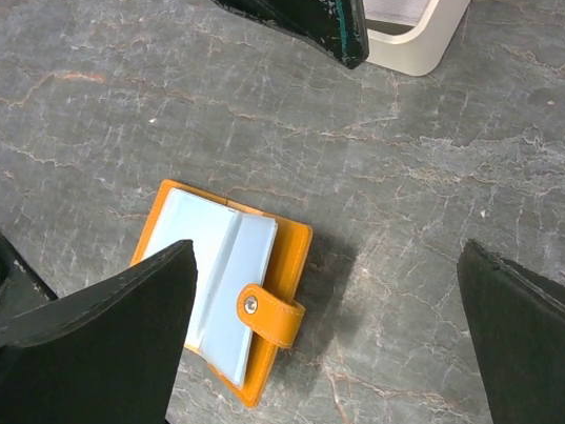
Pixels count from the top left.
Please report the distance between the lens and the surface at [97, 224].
About 38.6 cm.

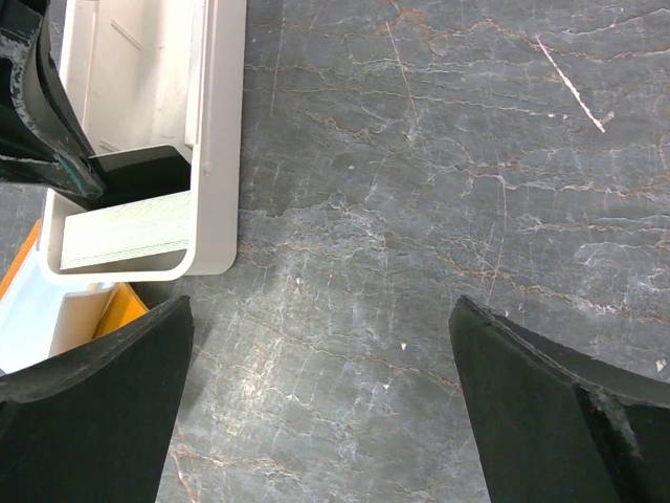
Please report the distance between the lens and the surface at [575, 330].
About 23.1 cm.

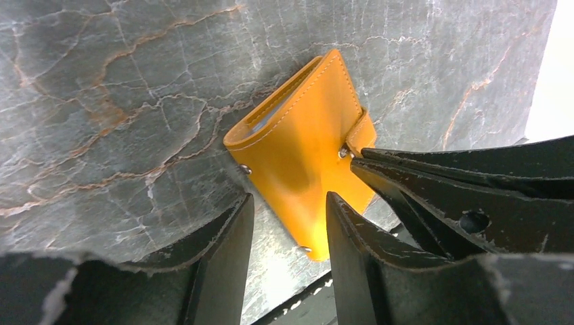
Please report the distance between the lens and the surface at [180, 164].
About 12.4 cm.

